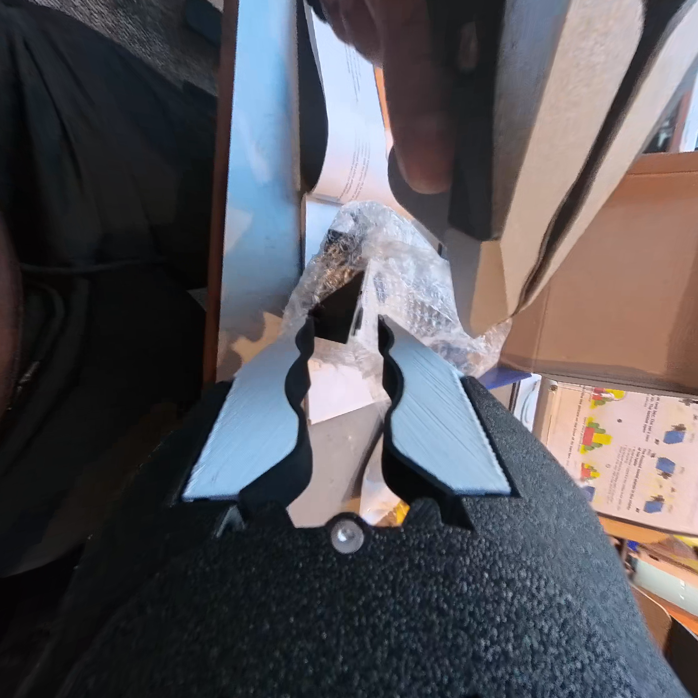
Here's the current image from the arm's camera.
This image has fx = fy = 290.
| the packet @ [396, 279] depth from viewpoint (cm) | 14.7 |
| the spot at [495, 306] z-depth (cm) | 9.8 |
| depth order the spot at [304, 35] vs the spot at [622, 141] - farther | spot at [304, 35] |
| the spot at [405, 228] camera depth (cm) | 14.9 |
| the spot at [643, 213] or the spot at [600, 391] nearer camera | spot at [643, 213] |
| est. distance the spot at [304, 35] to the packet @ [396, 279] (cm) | 21.1 |
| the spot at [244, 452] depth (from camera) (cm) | 7.1 |
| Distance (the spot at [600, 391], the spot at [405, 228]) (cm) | 55.8 |
